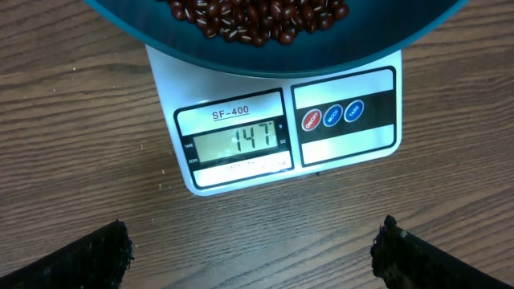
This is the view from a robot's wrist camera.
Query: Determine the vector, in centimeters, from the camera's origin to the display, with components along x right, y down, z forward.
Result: (-1.0, -0.3, 17.1)
